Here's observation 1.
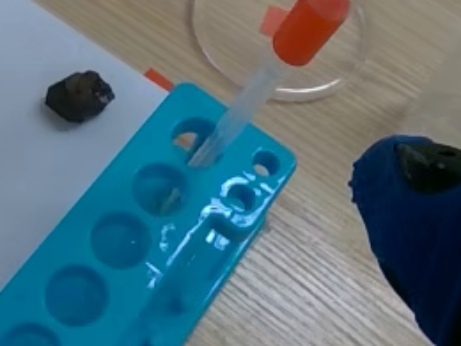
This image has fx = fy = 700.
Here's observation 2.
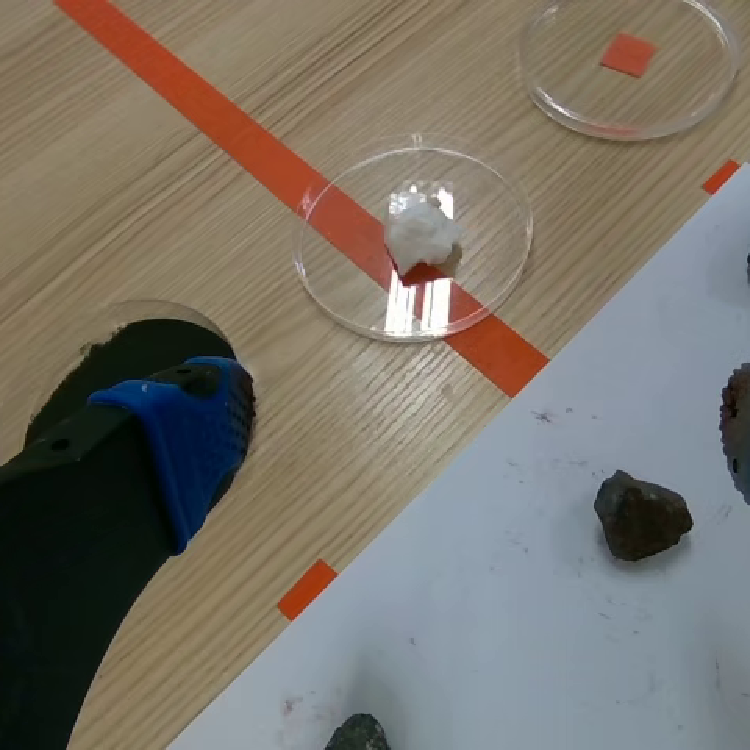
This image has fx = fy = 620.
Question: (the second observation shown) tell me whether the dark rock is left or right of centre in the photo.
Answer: Right.

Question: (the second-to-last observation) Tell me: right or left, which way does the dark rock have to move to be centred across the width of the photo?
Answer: Right.

